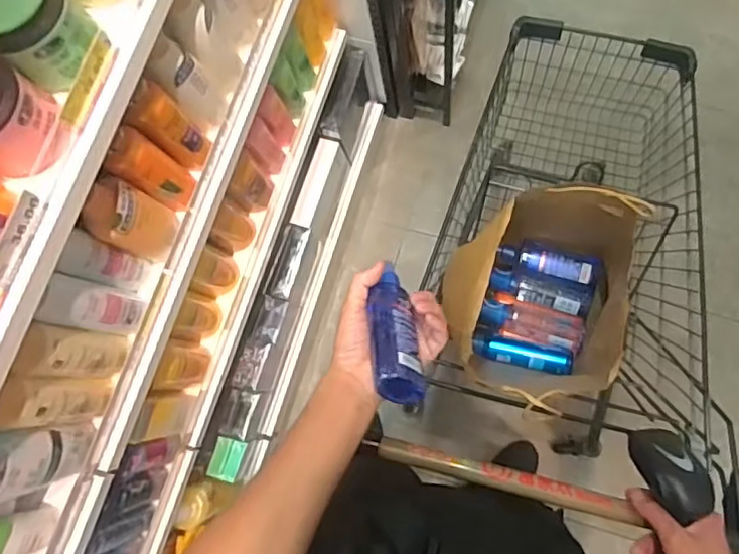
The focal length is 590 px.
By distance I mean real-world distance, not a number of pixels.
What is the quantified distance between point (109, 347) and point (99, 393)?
6.4 centimetres

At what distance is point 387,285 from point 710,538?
43.1 cm

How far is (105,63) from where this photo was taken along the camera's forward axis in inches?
25.60

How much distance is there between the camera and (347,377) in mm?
606

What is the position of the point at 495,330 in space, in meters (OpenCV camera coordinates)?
(0.204, 0.081, 0.923)

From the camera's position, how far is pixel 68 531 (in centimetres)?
92.2

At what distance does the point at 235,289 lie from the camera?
129.1 centimetres

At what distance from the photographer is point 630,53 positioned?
3.509ft

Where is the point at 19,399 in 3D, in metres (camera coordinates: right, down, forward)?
(-0.380, 0.130, 0.720)

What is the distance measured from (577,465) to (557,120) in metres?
0.939

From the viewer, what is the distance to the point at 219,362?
1.303 meters

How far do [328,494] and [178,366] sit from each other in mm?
630

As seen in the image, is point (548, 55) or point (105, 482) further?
point (548, 55)

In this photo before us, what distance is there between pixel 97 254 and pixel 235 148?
0.969ft

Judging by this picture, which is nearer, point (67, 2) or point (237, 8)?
point (67, 2)

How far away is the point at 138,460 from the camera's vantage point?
1.096 m

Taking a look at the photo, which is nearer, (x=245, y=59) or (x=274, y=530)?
(x=274, y=530)

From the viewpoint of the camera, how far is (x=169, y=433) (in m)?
1.231

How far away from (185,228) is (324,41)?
25.54 inches

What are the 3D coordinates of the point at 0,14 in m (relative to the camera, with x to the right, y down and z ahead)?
(-0.312, -0.228, 0.529)

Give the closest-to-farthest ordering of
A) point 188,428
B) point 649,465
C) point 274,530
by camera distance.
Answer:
point 274,530, point 649,465, point 188,428

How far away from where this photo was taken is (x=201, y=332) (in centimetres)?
127.3

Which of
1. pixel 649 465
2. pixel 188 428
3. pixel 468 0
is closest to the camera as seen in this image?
pixel 649 465
